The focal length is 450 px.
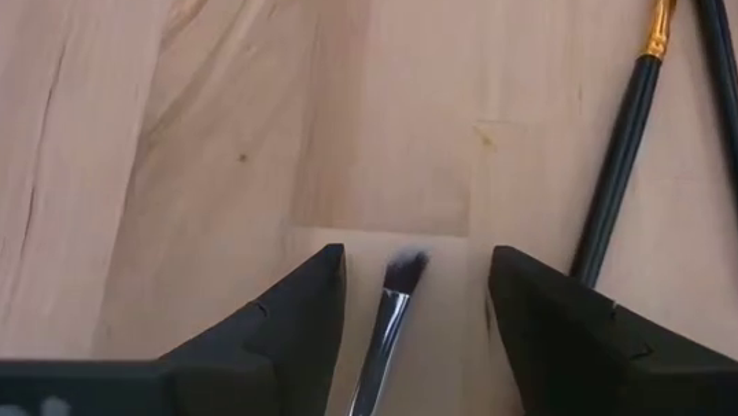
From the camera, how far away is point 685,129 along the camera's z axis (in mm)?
113

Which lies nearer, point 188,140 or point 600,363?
point 600,363

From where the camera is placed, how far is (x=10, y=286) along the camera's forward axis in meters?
0.12

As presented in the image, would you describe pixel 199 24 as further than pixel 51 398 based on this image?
Yes

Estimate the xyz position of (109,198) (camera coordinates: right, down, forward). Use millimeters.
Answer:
(-70, -3, 121)

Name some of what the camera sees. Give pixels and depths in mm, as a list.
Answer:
- silver ferrule [377,346]: 104 mm

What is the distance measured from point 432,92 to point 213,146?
0.06 meters

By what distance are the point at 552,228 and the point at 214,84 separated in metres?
0.10

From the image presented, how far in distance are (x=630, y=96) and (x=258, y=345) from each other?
10.9 centimetres

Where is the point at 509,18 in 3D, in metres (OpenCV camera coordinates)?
(0.040, -0.054, 0.126)

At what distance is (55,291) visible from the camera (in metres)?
0.12

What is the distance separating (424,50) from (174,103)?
72 mm

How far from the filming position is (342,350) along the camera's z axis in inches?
4.18

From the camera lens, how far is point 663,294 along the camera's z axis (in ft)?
0.34

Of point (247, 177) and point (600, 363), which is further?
point (247, 177)

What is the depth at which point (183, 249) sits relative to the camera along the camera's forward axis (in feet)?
0.38

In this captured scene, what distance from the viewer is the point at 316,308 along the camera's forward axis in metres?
0.08

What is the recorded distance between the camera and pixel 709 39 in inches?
4.64
